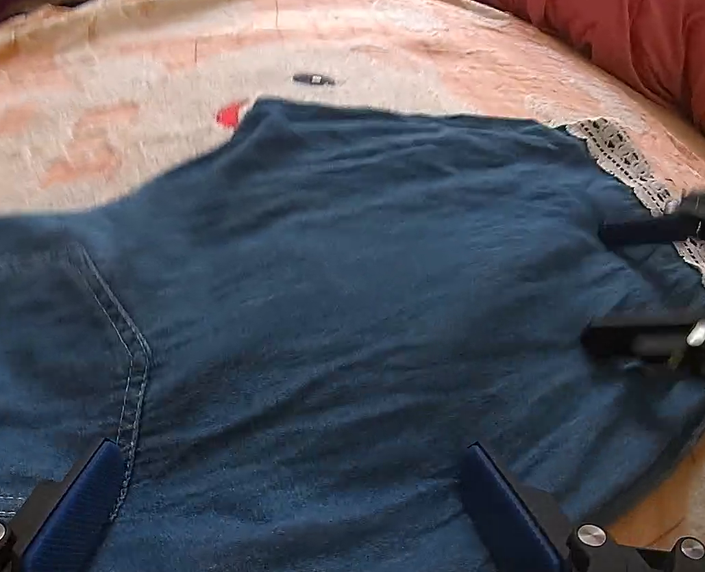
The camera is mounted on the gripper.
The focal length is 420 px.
Q: Where along the depth axis is the pants at <268, 317>, counting from the camera? Report lengths in centimetres. Return JSON.
A: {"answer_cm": 12.8}
Q: Check if the spot at pixel <289, 275> is closer to camera than the peach fuzzy blanket at <129, 105>. Return JSON.
A: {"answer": true}
Q: Depth reading at the spot at pixel <184, 98>? Report lengths in centimetres. Return JSON.
A: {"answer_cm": 25.7}
Q: From where the camera sits, does the spot at pixel <424, 135> lie nearer than the spot at pixel <343, 528>? Return JSON.
A: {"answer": false}
Q: Now find how far the pants at <268, 317> is from the peach fuzzy blanket at <129, 105>. Report lengths in centimetres. Return JSON.
A: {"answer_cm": 22.3}
Q: how far away is the spot at pixel <3, 165> from the camera in this shot
Report lengths in centimetres. Return JSON.
A: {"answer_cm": 19.5}
Q: What's the camera depth reading for the spot at pixel <312, 462>? Report lengths in centimetres. Return JSON.
A: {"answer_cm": 10.3}
